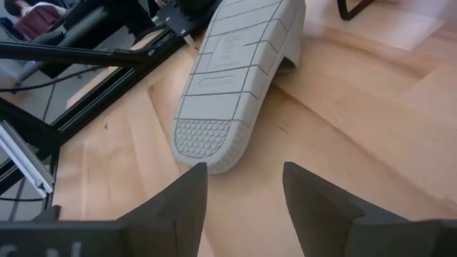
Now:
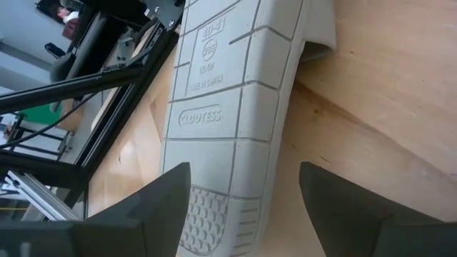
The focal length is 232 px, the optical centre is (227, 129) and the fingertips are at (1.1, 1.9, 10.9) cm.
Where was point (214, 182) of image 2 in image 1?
[222, 115]
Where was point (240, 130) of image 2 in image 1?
[245, 88]
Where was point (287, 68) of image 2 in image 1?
[273, 66]
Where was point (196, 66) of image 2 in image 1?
[216, 55]
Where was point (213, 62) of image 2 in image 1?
[230, 54]
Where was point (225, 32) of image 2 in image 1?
[241, 39]
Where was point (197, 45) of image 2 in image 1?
[219, 44]
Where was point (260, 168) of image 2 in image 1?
[251, 110]
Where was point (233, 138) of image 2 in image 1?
[239, 92]
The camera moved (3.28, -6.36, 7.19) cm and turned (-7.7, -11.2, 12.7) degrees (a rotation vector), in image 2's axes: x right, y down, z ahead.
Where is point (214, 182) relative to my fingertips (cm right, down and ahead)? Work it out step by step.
Match in image 1: (222, 115)
Lens distortion: small
Without the rotation = (222, 115) rotated by (7.7, 11.2, -12.7) degrees = (261, 79)
Disparity in y = 79 - 182 = -103 px
Pixels from centre = 79 - 129 = -50 px
Depth = (focal length × move down - pixels from centre × move ahead) / disparity = (232 × (-6.36) - (-50) × 7.19) / (-103) = (-1475.52 - (-359.5)) / (-103) = -1116.02 / (-103) = 10.8 cm
Right of the camera = (x - centre x) × depth / focal length = (214 - 227) × 10.8 / 232 = -0.6 cm
Down from the camera = (y - centre y) × depth / focal length = (182 - 129) × 10.8 / 232 = 2.5 cm
From the fingertips = (right, down, depth) - fingertips = (-0.6, 2.5, 10.8) - (1.1, 1.9, 10.9) = (-1.7, 0.6, -0.1) cm
If I closed now, would that point be between the fingertips? yes
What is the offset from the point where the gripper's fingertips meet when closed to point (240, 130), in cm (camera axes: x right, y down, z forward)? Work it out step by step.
Match in image 1: (245, 88)
Lens distortion: small
Without the rotation = (245, 88) rotated by (7.7, 11.2, -12.7) degrees = (279, 45)
Disparity in y = 45 - 130 = -85 px
Pixels from centre = 45 - 129 = -84 px
Depth = (focal length × move down - pixels from centre × move ahead) / disparity = (232 × (-6.36) - (-84) × 7.19) / (-85) = (-1475.52 - (-603.96)) / (-85) = -871.56 / (-85) = 10.3 cm
Right of the camera = (x - centre x) × depth / focal length = (240 - 227) × 10.3 / 232 = 0.6 cm
Down from the camera = (y - centre y) × depth / focal length = (130 - 129) × 10.3 / 232 = 0.0 cm
From the fingertips = (right, down, depth) - fingertips = (0.6, 0.0, 10.3) - (1.1, 1.9, 10.9) = (-0.5, -1.9, -0.6) cm
If I closed now, would that point be between the fingertips? no
